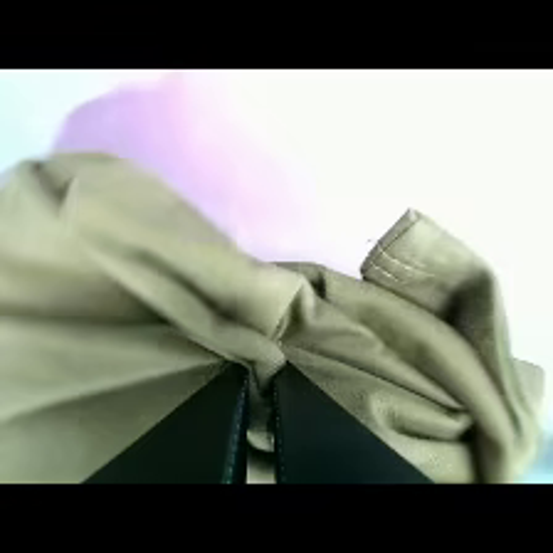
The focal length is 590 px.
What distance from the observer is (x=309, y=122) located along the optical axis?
17.0 centimetres

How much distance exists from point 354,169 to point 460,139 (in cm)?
3.0

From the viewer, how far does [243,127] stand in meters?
0.174

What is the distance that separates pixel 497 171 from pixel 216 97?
0.274 feet

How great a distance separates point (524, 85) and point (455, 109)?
0.018 metres

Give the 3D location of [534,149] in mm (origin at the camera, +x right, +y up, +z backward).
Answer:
(77, 38, -164)

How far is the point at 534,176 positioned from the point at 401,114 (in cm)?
4.2

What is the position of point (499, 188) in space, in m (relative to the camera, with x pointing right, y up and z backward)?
(0.070, 0.028, -0.172)

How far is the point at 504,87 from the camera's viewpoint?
0.156 metres

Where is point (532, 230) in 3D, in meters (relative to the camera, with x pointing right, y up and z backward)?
(0.082, 0.017, -0.177)

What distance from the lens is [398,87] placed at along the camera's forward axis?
16.1 centimetres

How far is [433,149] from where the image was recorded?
169 millimetres

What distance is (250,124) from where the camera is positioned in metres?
0.173

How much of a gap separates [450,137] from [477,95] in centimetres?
1.3

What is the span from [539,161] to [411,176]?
0.115 feet

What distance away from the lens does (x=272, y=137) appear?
17.4 centimetres

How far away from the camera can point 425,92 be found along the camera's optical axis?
161 millimetres

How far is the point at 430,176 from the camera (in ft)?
0.567
